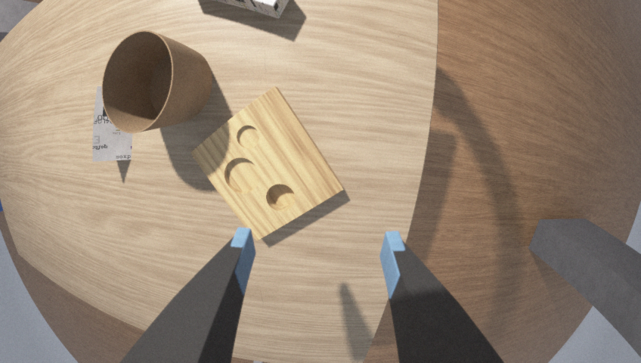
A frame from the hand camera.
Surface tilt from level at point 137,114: 89°
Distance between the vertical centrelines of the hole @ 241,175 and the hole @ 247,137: 42 mm
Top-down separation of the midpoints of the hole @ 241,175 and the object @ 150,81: 132 mm
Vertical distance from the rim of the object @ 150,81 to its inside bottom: 79 mm
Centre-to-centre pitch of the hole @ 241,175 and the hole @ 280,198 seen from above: 47 mm
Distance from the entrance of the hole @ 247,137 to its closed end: 5 mm
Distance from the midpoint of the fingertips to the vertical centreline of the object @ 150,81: 196 mm
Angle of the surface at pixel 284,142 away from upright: 90°
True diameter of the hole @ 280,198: 31 mm
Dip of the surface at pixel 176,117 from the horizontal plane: 89°
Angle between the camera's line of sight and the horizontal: 73°
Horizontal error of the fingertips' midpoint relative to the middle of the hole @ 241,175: 80 mm
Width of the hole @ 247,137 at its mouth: 24 mm
